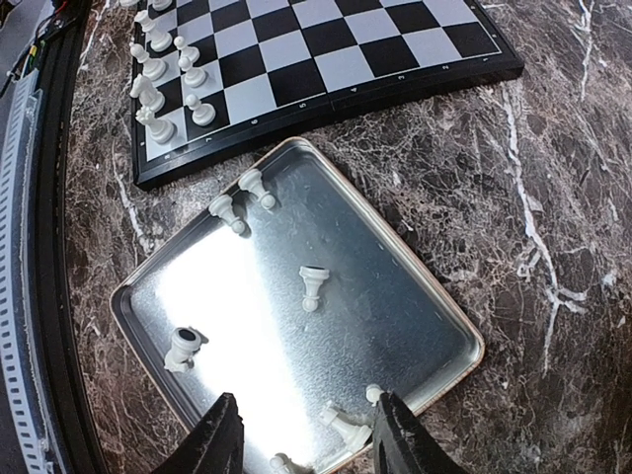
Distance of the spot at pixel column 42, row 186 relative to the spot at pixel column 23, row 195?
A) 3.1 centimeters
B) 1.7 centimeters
A)
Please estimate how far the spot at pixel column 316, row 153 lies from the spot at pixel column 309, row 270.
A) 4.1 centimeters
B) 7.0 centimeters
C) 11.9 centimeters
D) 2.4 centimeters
B)
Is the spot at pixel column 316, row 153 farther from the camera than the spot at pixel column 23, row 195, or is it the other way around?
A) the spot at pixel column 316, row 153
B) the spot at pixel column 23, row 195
B)
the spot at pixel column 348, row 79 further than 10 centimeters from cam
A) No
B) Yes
B)
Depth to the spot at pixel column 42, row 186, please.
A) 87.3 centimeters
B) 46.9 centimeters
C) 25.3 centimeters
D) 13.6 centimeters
C)
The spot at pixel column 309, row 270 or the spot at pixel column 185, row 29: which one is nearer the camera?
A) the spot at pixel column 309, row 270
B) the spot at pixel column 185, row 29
A)
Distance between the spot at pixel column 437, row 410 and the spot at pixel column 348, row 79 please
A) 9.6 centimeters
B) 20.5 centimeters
B)
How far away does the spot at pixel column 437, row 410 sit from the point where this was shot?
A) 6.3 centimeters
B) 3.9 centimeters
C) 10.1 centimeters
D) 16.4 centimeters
D)
